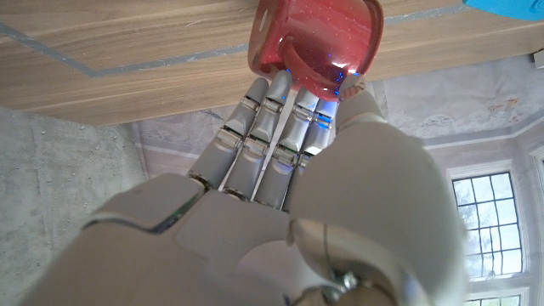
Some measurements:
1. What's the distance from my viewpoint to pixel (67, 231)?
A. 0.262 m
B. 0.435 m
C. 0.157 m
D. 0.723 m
B
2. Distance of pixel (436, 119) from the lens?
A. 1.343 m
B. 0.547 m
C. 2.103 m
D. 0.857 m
B
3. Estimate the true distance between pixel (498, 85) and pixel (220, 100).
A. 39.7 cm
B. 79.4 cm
B
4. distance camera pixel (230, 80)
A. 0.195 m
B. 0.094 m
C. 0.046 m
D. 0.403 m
D
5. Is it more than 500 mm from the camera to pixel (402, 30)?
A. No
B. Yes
A
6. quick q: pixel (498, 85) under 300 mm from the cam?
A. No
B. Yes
A
